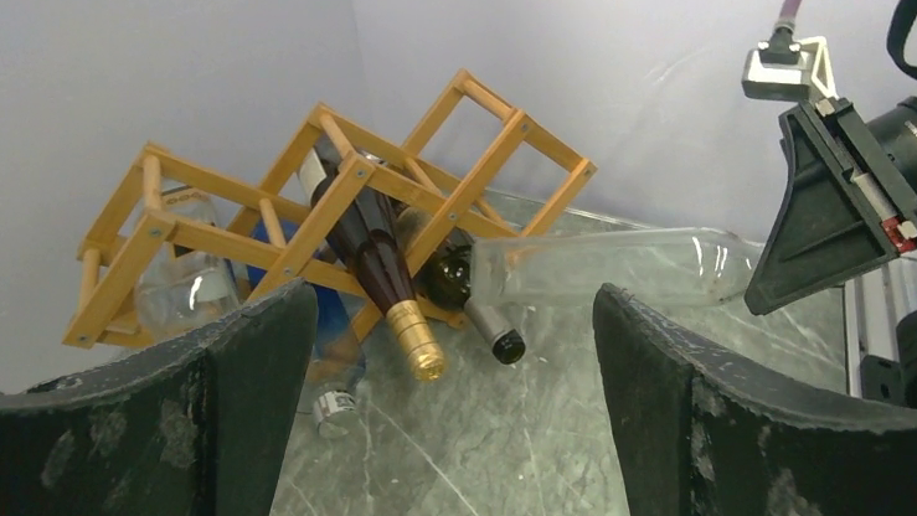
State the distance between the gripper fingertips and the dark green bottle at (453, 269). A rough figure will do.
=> about 15 inches
